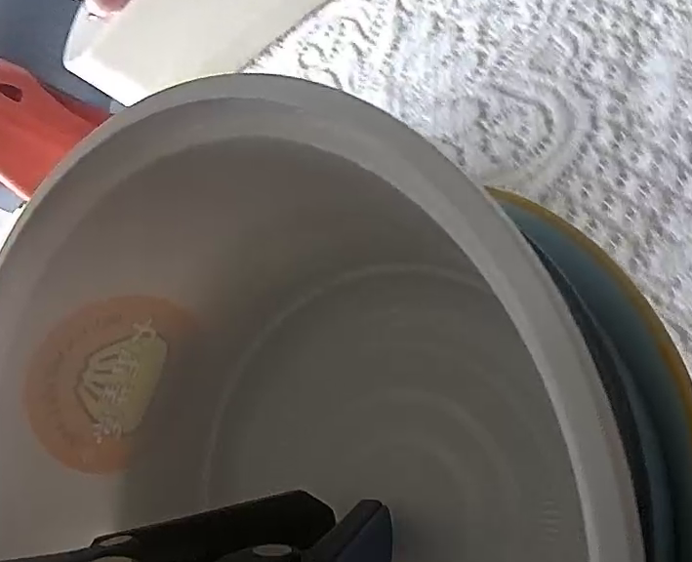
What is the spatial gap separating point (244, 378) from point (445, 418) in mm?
49

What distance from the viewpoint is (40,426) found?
0.464ft

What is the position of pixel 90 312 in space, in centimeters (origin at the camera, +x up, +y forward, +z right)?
(-0.5, 14.0, -5.2)

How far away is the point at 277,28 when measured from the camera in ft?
1.54

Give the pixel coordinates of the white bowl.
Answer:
[321, 350]

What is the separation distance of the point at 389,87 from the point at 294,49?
114 millimetres

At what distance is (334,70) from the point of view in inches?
16.63

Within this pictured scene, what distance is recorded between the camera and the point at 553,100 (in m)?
0.30

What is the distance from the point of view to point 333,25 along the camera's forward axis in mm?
442

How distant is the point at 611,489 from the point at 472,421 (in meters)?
0.07

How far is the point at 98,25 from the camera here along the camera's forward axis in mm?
462

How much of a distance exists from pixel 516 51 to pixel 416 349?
233mm

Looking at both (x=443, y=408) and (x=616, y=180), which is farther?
(x=616, y=180)

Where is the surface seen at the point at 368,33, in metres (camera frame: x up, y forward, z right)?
(0.145, 0.413, 0.008)

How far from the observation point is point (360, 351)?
14.5 cm

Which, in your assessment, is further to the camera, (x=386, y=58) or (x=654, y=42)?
(x=386, y=58)

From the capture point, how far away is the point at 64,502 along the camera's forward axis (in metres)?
0.14

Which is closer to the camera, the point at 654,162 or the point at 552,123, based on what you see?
the point at 654,162

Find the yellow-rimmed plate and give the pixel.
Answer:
[672, 389]
